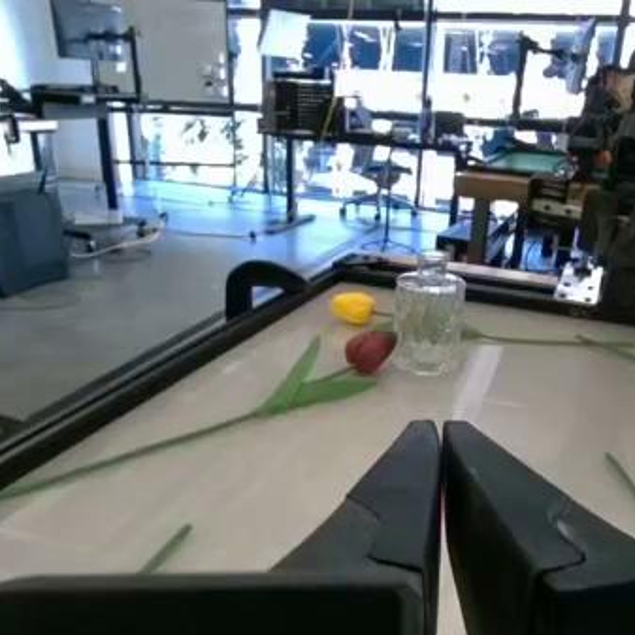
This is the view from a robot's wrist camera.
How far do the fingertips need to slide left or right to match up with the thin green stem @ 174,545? left by 12.9 cm
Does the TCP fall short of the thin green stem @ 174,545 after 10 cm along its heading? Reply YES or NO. YES
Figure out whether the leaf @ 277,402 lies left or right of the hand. left
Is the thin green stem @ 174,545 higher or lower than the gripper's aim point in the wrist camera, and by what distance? down by 16.8 cm
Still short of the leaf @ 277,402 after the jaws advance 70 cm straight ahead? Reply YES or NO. NO
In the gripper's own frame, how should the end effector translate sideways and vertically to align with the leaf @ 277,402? left by 9.6 cm / down by 15.6 cm
